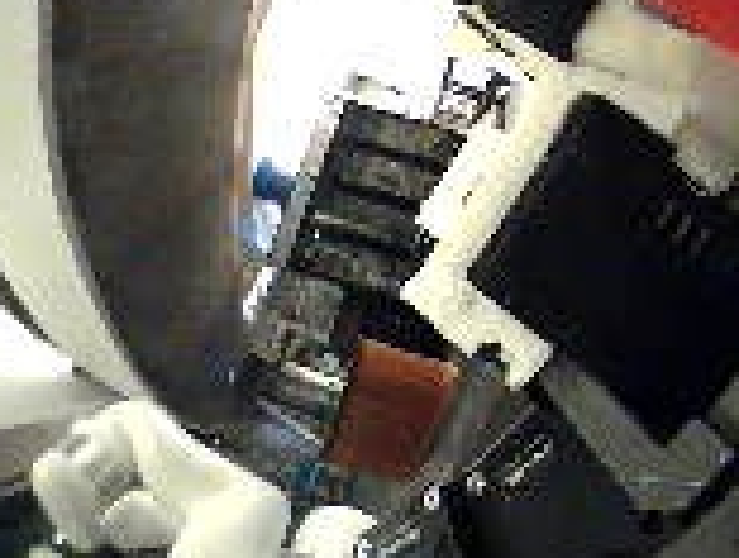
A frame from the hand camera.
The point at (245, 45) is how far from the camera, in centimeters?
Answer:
213.2
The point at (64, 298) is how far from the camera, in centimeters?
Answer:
200.3
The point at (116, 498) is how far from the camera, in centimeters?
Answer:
32.3
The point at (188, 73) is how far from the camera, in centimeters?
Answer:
177.3
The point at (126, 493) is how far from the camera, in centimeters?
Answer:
33.9
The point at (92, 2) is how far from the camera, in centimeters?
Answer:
95.2
